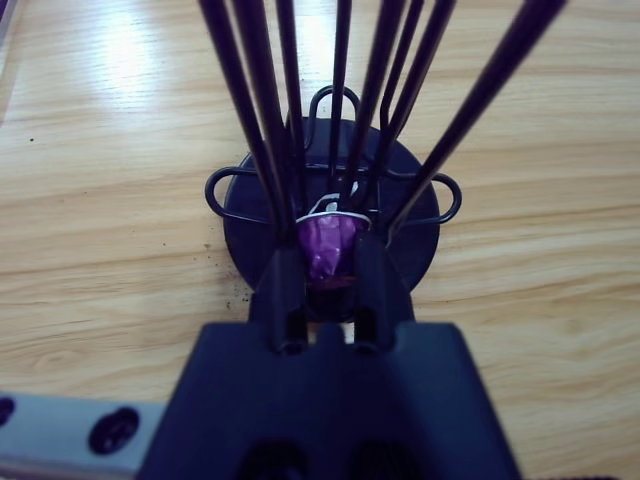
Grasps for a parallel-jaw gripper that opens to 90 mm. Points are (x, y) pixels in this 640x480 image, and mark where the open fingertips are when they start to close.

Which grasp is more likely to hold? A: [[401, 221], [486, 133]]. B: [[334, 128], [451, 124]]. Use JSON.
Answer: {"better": "B", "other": "misses"}

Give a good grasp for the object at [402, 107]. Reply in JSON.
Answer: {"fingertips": [[358, 120], [430, 140]]}

